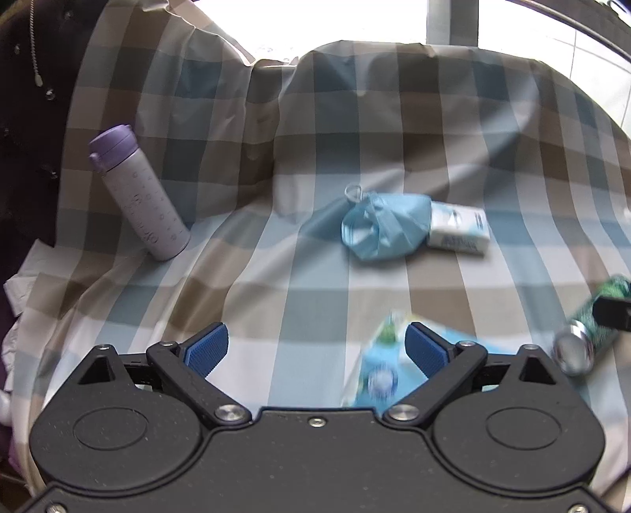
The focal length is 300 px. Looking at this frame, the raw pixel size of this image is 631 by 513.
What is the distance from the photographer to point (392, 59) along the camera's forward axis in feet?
1.107

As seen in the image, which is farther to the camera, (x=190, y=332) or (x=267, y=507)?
(x=190, y=332)

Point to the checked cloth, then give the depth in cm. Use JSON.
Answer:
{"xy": [316, 296], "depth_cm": 29.2}

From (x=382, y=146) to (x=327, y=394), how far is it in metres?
0.323

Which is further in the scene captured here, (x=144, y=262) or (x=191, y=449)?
(x=144, y=262)

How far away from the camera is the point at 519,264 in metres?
0.288

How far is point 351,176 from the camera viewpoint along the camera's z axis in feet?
1.282

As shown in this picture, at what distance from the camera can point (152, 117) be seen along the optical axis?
12.85 inches

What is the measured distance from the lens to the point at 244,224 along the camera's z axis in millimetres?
375

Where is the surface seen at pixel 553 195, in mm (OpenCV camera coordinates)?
(365, -96, 339)

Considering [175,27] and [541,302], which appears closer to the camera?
[541,302]

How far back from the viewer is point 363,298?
0.285m

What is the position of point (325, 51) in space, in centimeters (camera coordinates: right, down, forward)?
(1.2, -29.8, 35.0)

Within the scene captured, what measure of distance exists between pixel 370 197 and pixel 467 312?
157 millimetres

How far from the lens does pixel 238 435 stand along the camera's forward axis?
5.1 centimetres

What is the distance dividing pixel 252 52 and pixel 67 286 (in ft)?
1.493

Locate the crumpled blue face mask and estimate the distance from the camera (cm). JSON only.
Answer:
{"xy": [384, 227], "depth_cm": 29.8}

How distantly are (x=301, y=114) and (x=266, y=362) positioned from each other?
0.323m

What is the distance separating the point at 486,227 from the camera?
29.8cm
